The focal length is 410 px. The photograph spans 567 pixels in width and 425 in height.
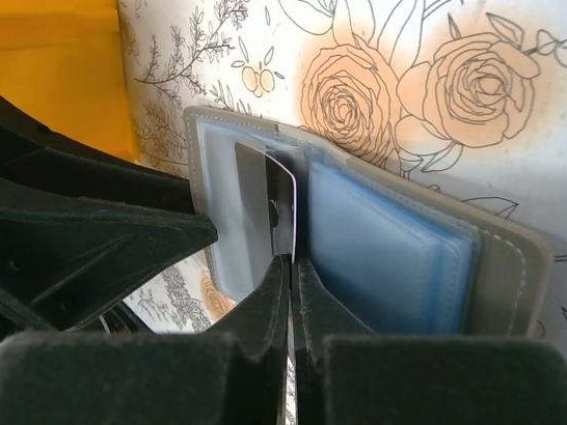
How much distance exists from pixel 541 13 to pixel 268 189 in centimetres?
10.6

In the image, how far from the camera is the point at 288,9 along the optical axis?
0.422ft

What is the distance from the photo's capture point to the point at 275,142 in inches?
5.99

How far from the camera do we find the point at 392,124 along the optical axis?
11.4cm

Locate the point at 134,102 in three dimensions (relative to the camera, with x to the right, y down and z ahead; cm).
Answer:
(-9.0, -6.7, 24.8)

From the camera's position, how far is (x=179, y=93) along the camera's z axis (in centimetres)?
20.2

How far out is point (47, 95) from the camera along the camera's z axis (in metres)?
0.214

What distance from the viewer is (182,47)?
0.185 m

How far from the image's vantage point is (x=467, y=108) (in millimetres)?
95

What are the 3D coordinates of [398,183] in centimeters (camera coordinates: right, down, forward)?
(3.3, -0.8, 11.7)

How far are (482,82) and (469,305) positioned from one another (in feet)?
0.183

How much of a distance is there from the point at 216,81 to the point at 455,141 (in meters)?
0.109

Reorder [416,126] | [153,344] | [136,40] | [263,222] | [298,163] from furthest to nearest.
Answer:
[136,40], [263,222], [298,163], [416,126], [153,344]

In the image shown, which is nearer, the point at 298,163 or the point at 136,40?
the point at 298,163

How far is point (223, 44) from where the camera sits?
160mm

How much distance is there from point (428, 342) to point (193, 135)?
17.5cm

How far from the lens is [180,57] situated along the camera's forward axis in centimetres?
19.0

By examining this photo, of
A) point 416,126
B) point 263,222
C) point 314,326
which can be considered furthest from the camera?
point 263,222

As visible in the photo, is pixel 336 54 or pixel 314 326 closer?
pixel 314 326

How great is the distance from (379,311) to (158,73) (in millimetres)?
165

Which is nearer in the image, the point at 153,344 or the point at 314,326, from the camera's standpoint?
the point at 153,344

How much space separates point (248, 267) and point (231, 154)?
5.4 cm

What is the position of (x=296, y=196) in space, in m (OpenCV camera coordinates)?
(0.005, -0.006, 0.145)
